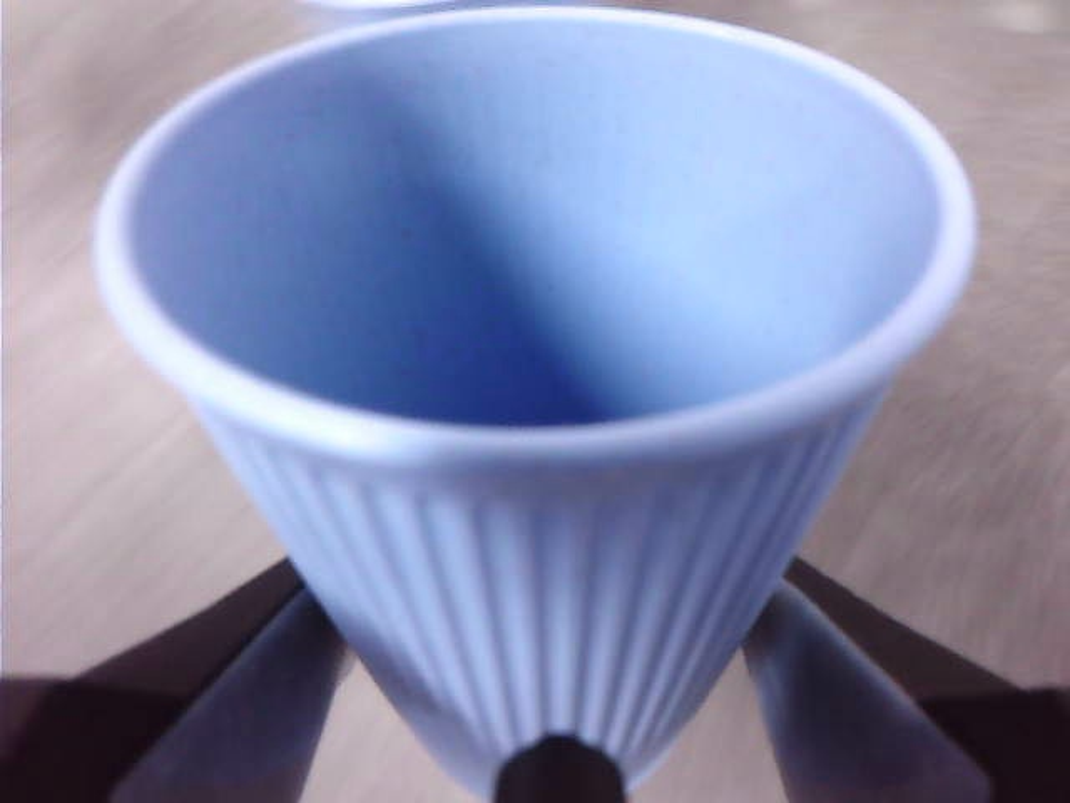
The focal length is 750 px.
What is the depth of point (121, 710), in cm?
6.5
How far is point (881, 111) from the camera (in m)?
0.075
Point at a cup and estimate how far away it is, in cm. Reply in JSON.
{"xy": [552, 435], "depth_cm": 5.3}
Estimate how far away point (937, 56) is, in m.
0.272
